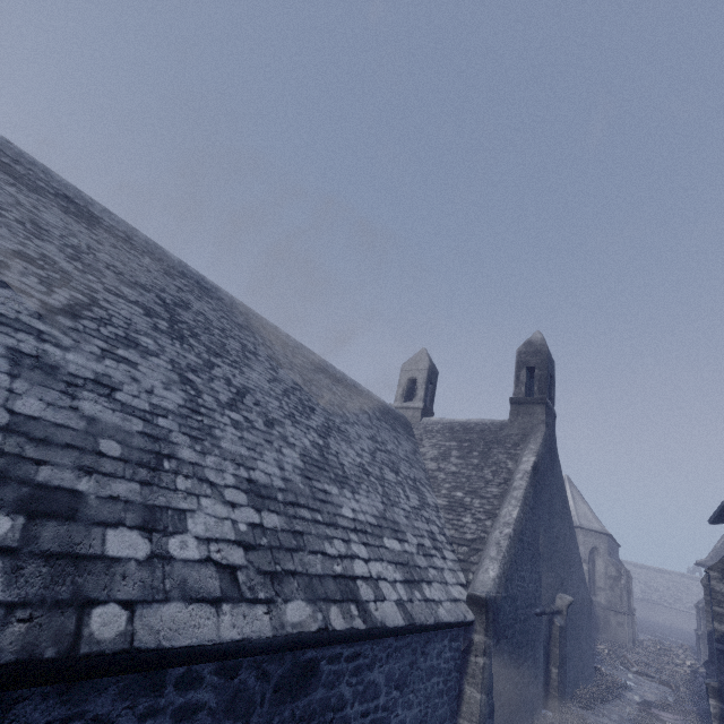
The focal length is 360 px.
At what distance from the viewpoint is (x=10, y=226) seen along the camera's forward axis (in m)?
5.23

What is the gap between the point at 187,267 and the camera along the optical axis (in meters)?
9.69

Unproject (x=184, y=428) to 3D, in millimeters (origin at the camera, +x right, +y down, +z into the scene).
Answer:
(-2249, 841, 4598)

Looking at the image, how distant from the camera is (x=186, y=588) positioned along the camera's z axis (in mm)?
3062

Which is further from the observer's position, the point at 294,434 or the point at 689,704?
the point at 689,704

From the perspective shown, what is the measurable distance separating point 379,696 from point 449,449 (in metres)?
9.55

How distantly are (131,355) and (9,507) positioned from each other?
2678 millimetres

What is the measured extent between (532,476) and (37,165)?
14.3 m

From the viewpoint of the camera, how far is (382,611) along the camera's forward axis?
4.85 m

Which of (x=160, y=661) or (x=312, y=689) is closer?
(x=160, y=661)

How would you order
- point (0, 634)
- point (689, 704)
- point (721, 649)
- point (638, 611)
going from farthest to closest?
point (638, 611) → point (689, 704) → point (721, 649) → point (0, 634)

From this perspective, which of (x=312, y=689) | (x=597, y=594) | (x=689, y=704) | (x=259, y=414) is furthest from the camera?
(x=597, y=594)

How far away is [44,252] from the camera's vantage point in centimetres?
535

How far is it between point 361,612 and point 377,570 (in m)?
1.05

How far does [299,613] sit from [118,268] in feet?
21.8

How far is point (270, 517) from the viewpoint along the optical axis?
15.0ft

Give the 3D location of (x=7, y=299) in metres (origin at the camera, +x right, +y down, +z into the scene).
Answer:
(-3.93, -0.70, 4.01)

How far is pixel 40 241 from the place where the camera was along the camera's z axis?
18.1 feet

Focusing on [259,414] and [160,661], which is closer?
[160,661]

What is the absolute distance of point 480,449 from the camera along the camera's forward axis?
13.2m

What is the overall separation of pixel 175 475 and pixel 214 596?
4.30ft

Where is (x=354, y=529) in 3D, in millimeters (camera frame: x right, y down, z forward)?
(-120, 2748, 5922)

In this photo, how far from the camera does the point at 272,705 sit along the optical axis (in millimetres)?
3496
